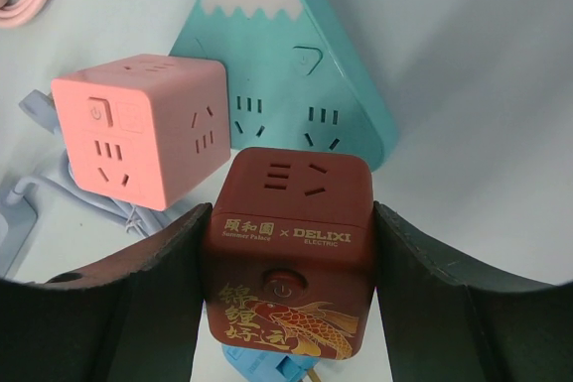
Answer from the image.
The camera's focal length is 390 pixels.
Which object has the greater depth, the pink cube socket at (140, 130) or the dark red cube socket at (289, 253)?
the pink cube socket
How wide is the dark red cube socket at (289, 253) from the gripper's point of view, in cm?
5.1 cm
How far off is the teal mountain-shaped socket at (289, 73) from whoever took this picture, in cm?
20.0 cm
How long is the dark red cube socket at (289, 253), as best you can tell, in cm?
7.1 cm
